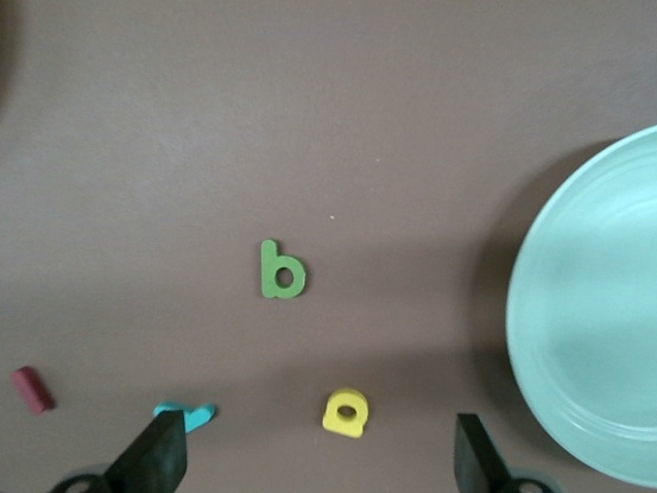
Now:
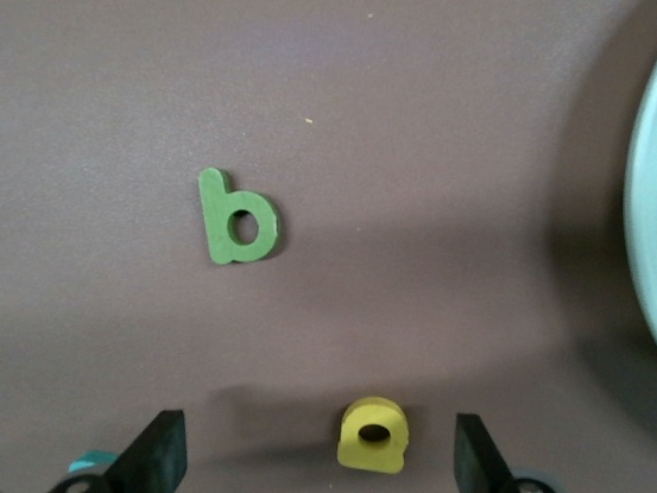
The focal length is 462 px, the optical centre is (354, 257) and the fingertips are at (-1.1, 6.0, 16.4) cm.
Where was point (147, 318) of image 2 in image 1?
[215, 324]
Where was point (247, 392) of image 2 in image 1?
[270, 376]
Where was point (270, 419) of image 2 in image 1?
[282, 395]
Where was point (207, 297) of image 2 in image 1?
[255, 316]
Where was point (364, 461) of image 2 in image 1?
[338, 428]
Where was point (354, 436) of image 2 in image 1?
[334, 412]
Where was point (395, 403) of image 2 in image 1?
[362, 394]
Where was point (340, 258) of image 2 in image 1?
[341, 302]
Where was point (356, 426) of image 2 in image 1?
[336, 406]
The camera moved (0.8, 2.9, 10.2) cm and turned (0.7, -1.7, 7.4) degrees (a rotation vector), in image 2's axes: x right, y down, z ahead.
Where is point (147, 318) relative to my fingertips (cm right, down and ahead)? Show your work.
In image 1: (215, 324)
Lens distortion: small
With the camera's turn undone = (215, 324) rotated by (-0.7, 1.7, -7.4) degrees = (240, 346)
Parallax in x = 240 - 147 = 93 px
Pixels from centre = 240 - 354 = -114 px
Depth = (focal length * move right - pixels from centre * move ahead) / parallax = (462 * 0.8 - (-114) * 10.2) / 93 = (369.6 - (-1162.8)) / 93 = 1532.4 / 93 = 16.5 cm
Right of the camera = (x - centre x) * depth / focal length = (147 - 354) * 16.5 / 462 = -7.4 cm
Down from the camera = (y - centre y) * depth / focal length = (318 - 257) * 16.5 / 462 = 2.2 cm
Offset = (right, down, depth) - fingertips = (-7.4, 2.2, 16.5) - (-1.1, 6.0, 16.4) = (-6.3, -3.8, 0.1) cm
Between the fingers? no
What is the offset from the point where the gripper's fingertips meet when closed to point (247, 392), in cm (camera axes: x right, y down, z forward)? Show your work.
In image 1: (270, 376)
Lens distortion: small
With the camera's turn undone = (270, 376) rotated by (-0.7, 1.7, -7.4) degrees = (300, 390)
Parallax in x = 300 - 247 = 53 px
Pixels from centre = 300 - 354 = -54 px
Depth = (focal length * move right - pixels from centre * move ahead) / parallax = (462 * 0.8 - (-54) * 10.2) / 53 = (369.6 - (-550.8)) / 53 = 920.4 / 53 = 17.4 cm
Right of the camera = (x - centre x) * depth / focal length = (247 - 354) * 17.4 / 462 = -4.0 cm
Down from the camera = (y - centre y) * depth / focal length = (392 - 257) * 17.4 / 462 = 5.1 cm
Offset = (right, down, depth) - fingertips = (-4.0, 5.1, 17.4) - (-1.1, 6.0, 16.4) = (-2.9, -0.9, 1.0) cm
Between the fingers? maybe
